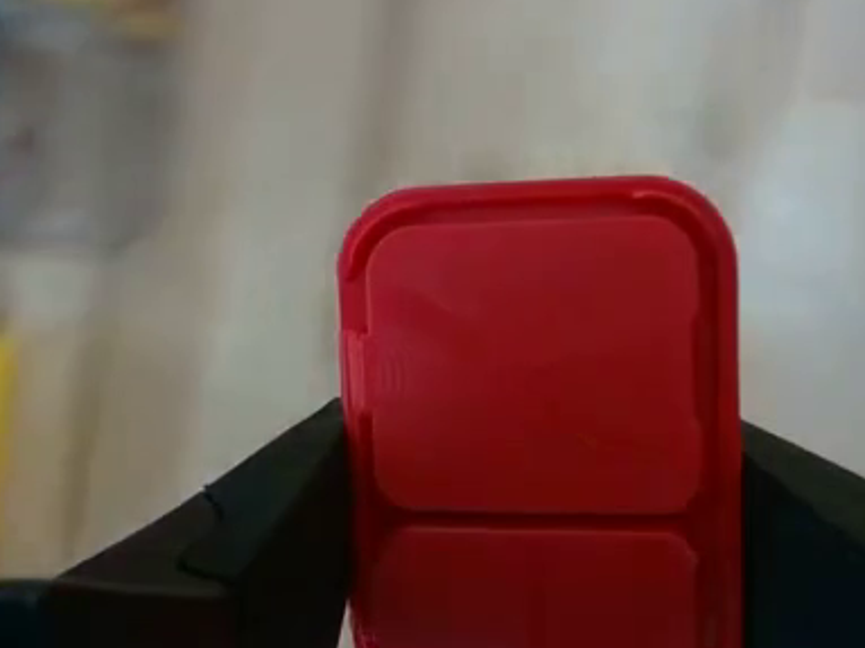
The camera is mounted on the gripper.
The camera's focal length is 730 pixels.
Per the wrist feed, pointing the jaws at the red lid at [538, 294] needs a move up.
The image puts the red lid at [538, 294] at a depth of 8.4 cm.
